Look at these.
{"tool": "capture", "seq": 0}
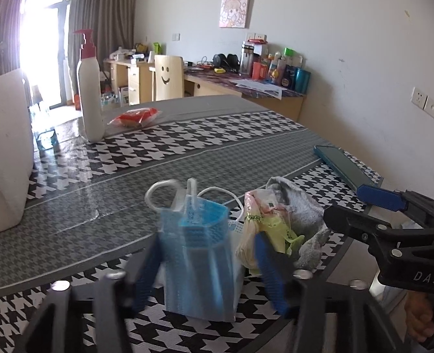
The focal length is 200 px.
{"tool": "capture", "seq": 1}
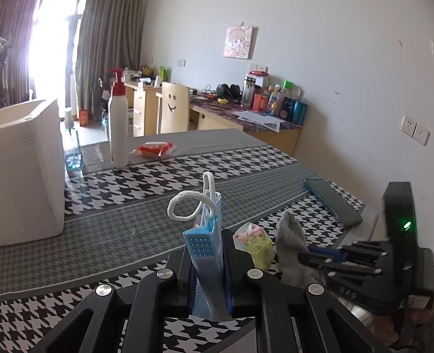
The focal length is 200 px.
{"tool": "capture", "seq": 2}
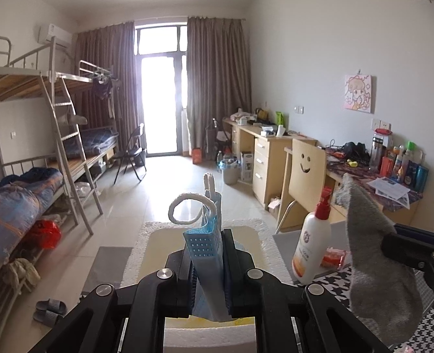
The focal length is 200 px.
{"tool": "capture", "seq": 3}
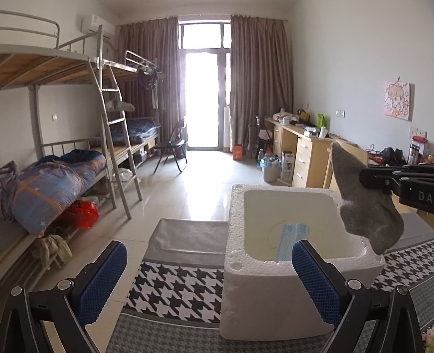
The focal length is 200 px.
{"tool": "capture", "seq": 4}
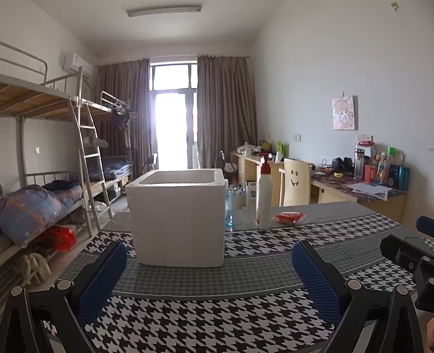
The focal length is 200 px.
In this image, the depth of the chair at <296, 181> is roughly 52 inches.
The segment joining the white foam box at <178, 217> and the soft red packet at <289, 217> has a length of 13 inches.
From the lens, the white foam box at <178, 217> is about 13 inches away.
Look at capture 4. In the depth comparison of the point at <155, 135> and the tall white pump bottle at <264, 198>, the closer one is the tall white pump bottle at <264, 198>.
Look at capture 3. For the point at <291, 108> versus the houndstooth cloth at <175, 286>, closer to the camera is the houndstooth cloth at <175, 286>.
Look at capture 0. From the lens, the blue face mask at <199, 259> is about 4 inches away.
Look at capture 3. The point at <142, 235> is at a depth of 60 inches.
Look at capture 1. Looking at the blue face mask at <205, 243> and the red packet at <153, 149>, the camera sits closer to the blue face mask.
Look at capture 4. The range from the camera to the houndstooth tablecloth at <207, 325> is 8 inches.
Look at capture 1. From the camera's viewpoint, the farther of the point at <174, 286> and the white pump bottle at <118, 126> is the white pump bottle at <118, 126>.
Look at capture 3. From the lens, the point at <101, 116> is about 56 inches away.
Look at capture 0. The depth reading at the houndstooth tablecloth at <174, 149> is 12 inches.
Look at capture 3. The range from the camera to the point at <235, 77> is 129 inches.
